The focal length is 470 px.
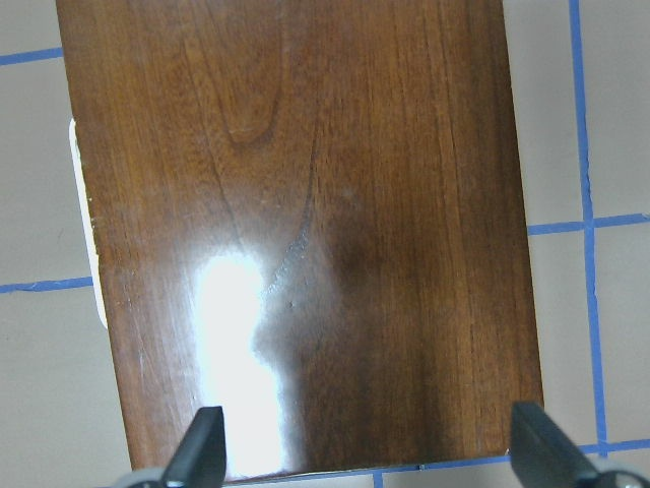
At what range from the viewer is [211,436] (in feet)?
0.435

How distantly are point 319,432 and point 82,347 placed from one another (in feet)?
1.121

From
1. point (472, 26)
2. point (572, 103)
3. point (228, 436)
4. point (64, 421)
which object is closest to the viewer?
point (472, 26)

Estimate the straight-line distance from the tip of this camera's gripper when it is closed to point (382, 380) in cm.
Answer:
13.2

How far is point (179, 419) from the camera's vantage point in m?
0.292

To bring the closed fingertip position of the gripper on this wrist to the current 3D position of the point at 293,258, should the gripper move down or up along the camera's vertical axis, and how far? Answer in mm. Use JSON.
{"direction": "up", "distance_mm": 50}

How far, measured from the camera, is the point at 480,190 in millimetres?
276

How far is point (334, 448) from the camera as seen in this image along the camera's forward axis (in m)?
0.292

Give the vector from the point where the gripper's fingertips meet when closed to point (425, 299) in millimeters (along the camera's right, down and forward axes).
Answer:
(46, -25, 123)

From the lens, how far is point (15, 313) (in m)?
0.512

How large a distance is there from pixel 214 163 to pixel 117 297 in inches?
4.00

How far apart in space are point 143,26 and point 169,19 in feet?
0.051

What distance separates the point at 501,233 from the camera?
278 millimetres

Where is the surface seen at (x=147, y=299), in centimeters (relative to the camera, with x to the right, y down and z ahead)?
(-11.0, 3.3, 28.8)

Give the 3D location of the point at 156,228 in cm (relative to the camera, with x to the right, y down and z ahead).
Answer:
(-10.3, -1.1, 28.4)

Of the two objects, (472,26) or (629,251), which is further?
(629,251)

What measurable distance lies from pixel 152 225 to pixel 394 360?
0.550ft

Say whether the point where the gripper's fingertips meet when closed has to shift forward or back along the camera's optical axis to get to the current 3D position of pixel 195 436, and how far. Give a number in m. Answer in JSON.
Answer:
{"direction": "back", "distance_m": 0.034}

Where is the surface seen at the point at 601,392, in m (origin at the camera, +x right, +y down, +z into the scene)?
(0.293, 0.157, 0.502)

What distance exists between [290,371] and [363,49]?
196 mm

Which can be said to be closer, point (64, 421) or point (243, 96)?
point (243, 96)

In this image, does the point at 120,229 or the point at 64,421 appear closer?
the point at 120,229

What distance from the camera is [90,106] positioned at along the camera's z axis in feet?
0.918

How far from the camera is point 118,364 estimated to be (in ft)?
0.954

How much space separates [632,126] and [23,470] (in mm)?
754

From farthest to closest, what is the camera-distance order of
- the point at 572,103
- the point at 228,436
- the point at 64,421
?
the point at 64,421 → the point at 572,103 → the point at 228,436

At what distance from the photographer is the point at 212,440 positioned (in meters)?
0.133
